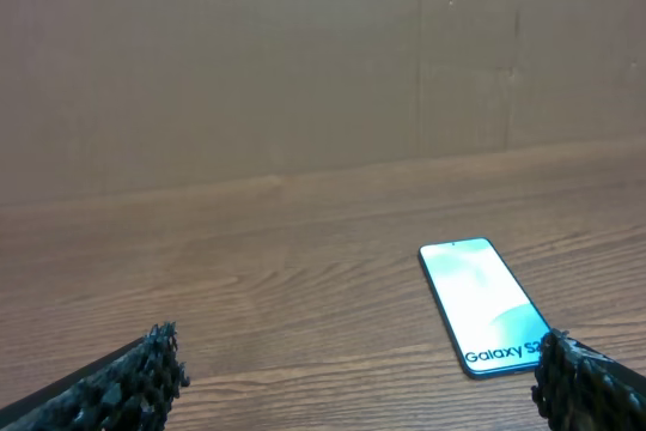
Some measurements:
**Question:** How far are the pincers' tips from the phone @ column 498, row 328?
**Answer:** The phone @ column 498, row 328 sits 9.5 inches from the gripper's fingertips.

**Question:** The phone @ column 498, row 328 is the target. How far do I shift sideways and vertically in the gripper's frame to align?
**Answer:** In the end effector's frame, pointing the fingers straight at the phone @ column 498, row 328 calls for a shift of 4.2 inches right and 5.5 inches down.

